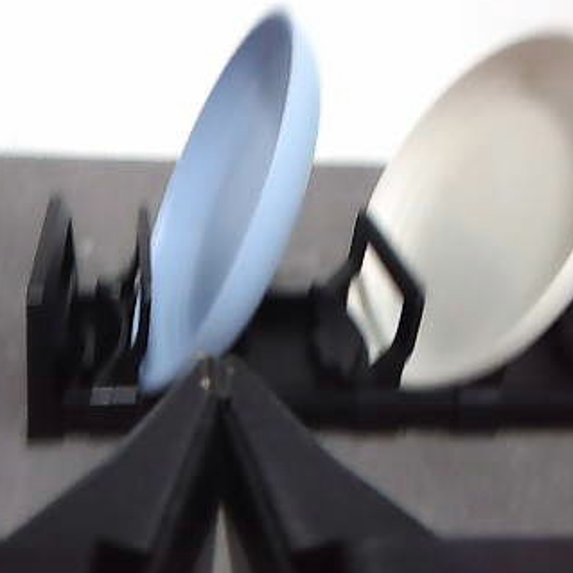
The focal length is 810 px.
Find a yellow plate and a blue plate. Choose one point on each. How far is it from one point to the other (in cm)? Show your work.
Yellow plate: at (505, 205), depth: about 45.2 cm
Blue plate: at (236, 200), depth: about 47.7 cm
Difference in the image plane: about 14.8 cm
Depth difference = 47.7 - 45.2 = 2.5 cm
Distance = sqrt(difference in the image plane^2 + depth difference^2) = sqrt(14.8^2 + 2.5^2) = 15.0 cm
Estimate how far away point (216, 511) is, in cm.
11.5
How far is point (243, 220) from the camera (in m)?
0.447
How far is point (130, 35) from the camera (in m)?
0.736
